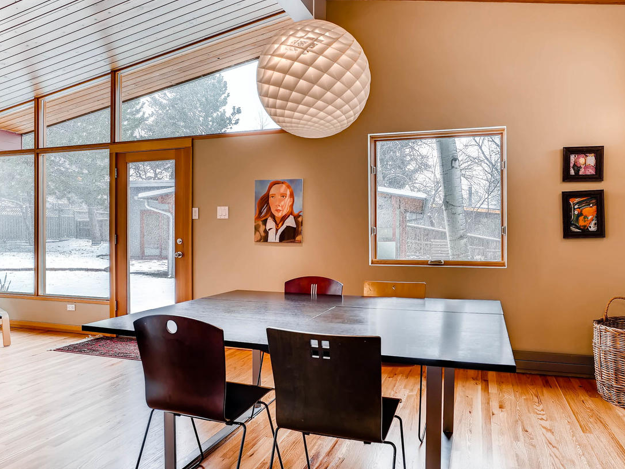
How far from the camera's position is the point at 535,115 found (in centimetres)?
342

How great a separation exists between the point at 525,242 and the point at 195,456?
2.85 meters

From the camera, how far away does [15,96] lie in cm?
517

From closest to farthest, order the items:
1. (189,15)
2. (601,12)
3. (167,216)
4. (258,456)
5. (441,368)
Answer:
(441,368), (258,456), (601,12), (189,15), (167,216)

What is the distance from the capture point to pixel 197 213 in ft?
14.9

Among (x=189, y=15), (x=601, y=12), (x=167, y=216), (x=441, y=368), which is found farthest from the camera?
(x=167, y=216)

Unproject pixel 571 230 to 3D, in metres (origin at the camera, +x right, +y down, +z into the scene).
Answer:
(2.08, -0.03, 3.34)

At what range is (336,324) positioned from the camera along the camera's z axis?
1.96 m

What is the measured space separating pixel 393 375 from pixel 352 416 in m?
2.15

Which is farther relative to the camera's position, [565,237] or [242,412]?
[565,237]

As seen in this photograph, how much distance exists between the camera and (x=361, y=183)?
393cm

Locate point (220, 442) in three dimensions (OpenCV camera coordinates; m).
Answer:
(-0.50, 1.13, 2.42)

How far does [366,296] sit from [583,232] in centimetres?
189

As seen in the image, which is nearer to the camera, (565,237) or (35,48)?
(565,237)

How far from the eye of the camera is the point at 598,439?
233 cm

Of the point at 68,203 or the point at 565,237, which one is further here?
the point at 68,203

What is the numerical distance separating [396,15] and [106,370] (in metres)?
3.94

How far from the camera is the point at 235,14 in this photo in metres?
4.04

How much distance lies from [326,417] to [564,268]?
2748 millimetres

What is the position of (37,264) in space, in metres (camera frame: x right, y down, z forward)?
(-3.21, 0.35, 5.30)

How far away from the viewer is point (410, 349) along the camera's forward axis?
153 cm

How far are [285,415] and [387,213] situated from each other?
2.58m

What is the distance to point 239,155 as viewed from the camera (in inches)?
171
